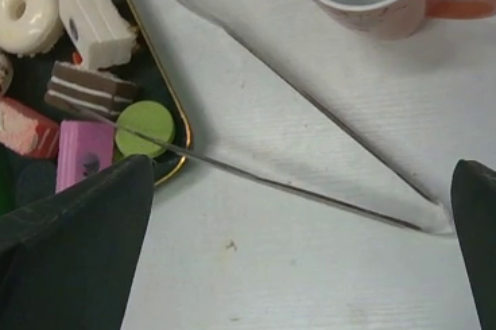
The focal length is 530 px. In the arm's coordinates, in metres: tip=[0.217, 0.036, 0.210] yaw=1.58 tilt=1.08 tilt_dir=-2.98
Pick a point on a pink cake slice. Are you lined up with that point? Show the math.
Pink cake slice: at (85, 140)
Where the gripper would land, going straight down: (394, 189)
Gap right in the picture ≈ -0.211 m
Gap up in the picture ≈ 0.033 m
Picture right, in the arm's axes = (cos(yaw), sin(yaw)) = (cos(1.58), sin(1.58)) = (-0.009, 1.000)
Picture up, in the arm's axes = (-sin(yaw), cos(yaw)) = (-1.000, -0.009)
Move = gap right · picture right + gap up · picture up = -0.211 · (-0.009, 1.000) + 0.033 · (-1.000, -0.009) = (-0.031, -0.211) m
Goal = tip + move = (0.217, 0.036) + (-0.031, -0.211) = (0.186, -0.175) m
Distance to move = √((-0.031)² + (-0.211)²) = 0.213 m
Lined up (within 0.02 m)? 0.213 ≥ 0.02, so no
